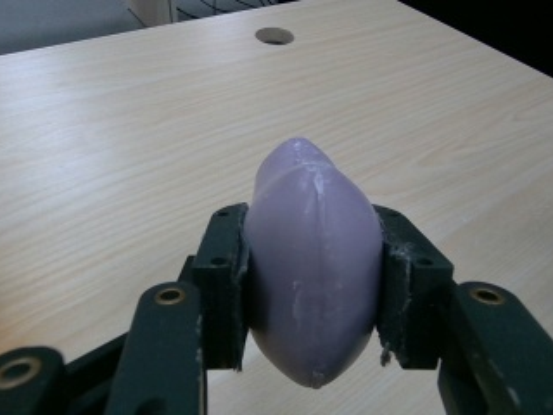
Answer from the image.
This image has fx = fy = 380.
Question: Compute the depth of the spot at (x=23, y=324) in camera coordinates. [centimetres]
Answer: 20.9

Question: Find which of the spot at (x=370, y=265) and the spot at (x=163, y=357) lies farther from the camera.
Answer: spot at (x=370, y=265)

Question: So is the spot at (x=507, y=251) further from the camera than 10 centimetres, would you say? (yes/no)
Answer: yes

